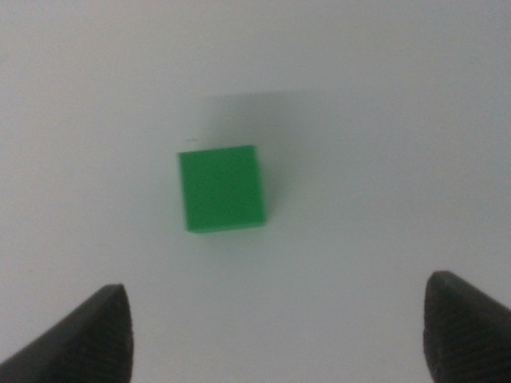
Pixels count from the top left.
From the tips of the fingers, how far is it to the green cube near <223, 188>? Tell me briefly. -> My estimate: 7.0 in.
